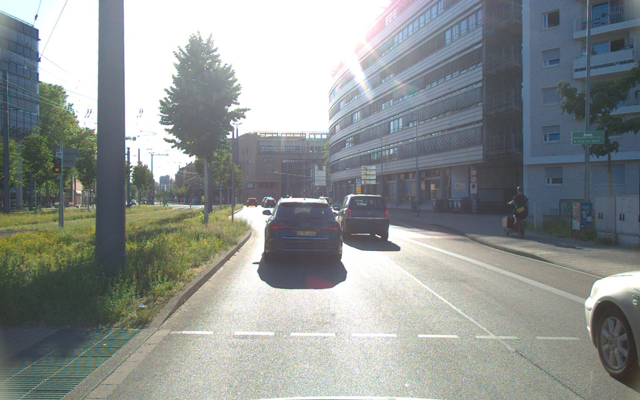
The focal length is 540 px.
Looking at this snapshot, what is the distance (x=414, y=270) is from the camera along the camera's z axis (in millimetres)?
11970

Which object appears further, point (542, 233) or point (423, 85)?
point (423, 85)

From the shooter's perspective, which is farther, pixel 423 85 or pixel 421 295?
pixel 423 85

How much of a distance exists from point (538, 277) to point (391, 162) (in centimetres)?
5543

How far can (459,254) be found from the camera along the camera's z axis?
15685 mm

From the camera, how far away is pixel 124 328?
623cm

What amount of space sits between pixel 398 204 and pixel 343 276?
56.0 m

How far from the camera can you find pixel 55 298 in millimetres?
7229

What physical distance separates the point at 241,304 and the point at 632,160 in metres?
37.3

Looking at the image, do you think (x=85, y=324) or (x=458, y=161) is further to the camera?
(x=458, y=161)

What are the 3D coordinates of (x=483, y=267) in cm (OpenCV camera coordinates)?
(367, 157, 1250)

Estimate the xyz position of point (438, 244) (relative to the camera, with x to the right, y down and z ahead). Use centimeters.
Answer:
(402, 162, 1903)

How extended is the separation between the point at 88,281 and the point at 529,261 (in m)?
10.8

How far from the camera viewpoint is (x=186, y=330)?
640cm

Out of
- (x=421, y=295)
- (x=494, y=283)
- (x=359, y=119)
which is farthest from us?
(x=359, y=119)

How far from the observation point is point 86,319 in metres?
6.58

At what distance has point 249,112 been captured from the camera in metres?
19.1

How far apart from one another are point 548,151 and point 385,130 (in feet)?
97.7

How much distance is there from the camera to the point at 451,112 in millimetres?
51809

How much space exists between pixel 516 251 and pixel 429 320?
983 centimetres

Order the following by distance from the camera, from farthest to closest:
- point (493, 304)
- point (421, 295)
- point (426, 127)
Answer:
1. point (426, 127)
2. point (421, 295)
3. point (493, 304)

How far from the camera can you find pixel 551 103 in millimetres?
40987

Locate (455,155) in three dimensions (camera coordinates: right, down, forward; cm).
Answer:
(1225, -368, 5075)
